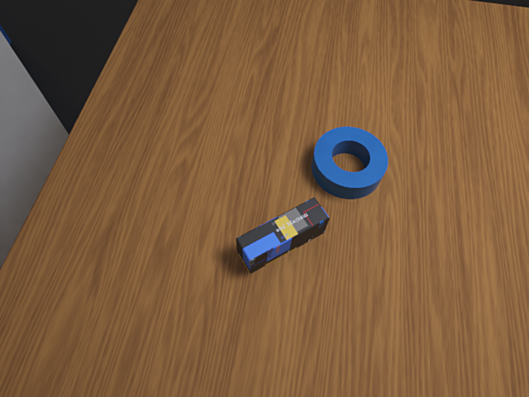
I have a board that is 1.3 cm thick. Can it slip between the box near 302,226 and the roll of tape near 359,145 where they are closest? yes
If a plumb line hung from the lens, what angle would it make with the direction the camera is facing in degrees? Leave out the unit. 29
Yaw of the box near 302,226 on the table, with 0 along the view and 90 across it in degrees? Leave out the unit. 57
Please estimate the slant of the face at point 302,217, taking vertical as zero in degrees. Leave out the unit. 90
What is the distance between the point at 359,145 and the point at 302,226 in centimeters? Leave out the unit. 9.9
